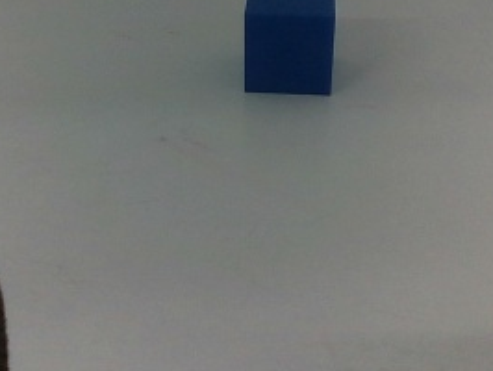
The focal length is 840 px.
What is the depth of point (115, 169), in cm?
42.4
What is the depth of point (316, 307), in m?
0.334
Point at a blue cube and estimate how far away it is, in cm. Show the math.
Position in the image: (290, 36)
Endpoints: (245, 38), (334, 38)
Apparent size = 334 - 245 = 89 px
True size ≈ 4.9 cm
Distance from the camera = focal length × true size / apparent size = 840 × 4.9 / 89 = 46.2 cm
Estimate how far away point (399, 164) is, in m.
0.423
